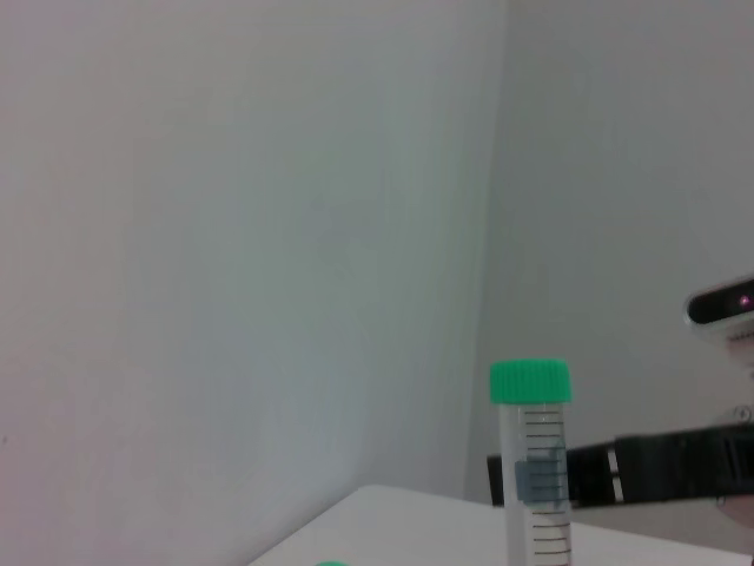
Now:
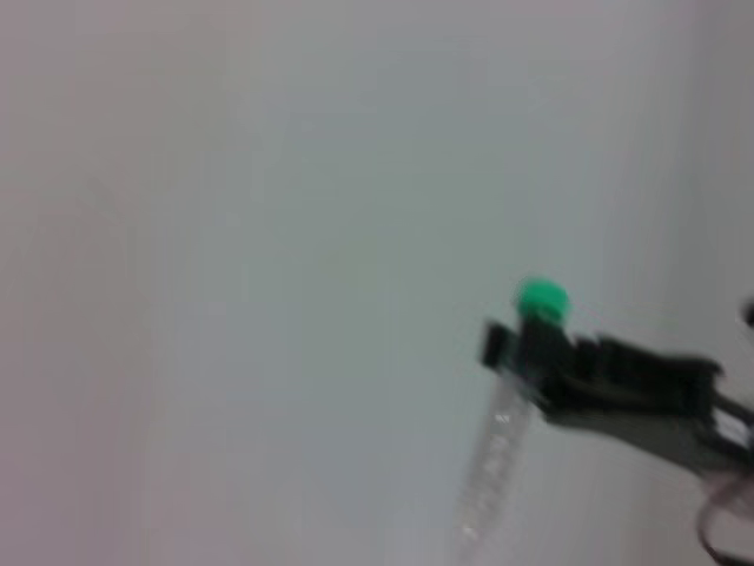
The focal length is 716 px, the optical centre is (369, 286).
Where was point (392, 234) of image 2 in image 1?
[237, 139]
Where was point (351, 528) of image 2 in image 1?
[240, 464]
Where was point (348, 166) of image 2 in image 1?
[171, 67]
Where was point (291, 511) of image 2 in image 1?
[172, 469]
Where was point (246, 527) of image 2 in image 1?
[125, 502]
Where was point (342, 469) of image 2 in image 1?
[221, 410]
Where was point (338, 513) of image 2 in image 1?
[224, 454]
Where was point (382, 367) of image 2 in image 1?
[248, 292]
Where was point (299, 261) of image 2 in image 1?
[132, 194]
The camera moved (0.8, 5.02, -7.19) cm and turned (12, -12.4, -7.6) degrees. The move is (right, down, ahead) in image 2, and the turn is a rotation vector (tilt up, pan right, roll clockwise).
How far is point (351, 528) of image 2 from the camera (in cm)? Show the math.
Match in image 1: (240, 464)
Lens distortion: small
With the camera's turn undone = (240, 464) rotated by (-12, 12.4, 7.6) degrees = (359, 619)
Parallax in y = 619 - 528 = 91 px
Pixels from centre = 619 - 286 = 333 px
Depth = (focal length * move down - pixels from centre * move ahead) / parallax = (716 * 5.02 - 333 * (-7.19)) / 91 = (3594.32 - (-2394.27)) / 91 = 5988.59 / 91 = 65.8 cm
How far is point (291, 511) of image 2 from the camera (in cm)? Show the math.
Match in image 1: (172, 469)
Lens distortion: small
With the camera's turn undone = (172, 469) rotated by (-12, 12.4, 7.6) degrees = (290, 610)
Parallax in y = 610 - 511 = 99 px
Pixels from centre = 610 - 286 = 324 px
Depth = (focal length * move down - pixels from centre * move ahead) / parallax = (716 * 5.02 - 324 * (-7.19)) / 99 = (3594.32 - (-2329.56)) / 99 = 5923.88 / 99 = 59.8 cm
